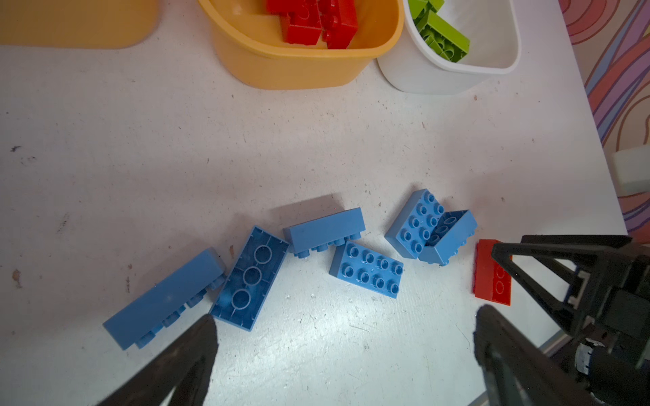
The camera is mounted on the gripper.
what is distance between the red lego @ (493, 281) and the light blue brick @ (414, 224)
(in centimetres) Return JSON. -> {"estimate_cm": 11.5}
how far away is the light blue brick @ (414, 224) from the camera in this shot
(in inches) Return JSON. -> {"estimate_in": 9.0}
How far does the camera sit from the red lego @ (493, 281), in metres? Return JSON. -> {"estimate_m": 0.249}
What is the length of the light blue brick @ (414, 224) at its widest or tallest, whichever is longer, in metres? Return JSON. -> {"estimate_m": 0.066}
